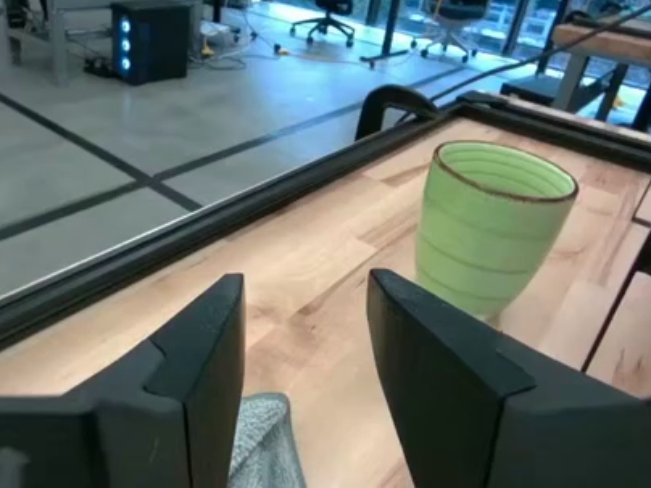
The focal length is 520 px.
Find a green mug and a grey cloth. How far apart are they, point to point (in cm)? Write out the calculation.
Green mug: at (500, 195), depth ≈ 29.9 cm
Grey cloth: at (263, 461), depth ≈ 23.5 cm
Difference across the image ≈ 18.3 cm
Depth difference = 29.9 - 23.5 = 6.4 cm
Straight-line distance = √(difference across the image² + depth difference²) = √(18.3² + 6.4²) = 19.4 cm
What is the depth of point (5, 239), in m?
1.846
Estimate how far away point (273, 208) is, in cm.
47.1
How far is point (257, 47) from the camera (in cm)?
483.9
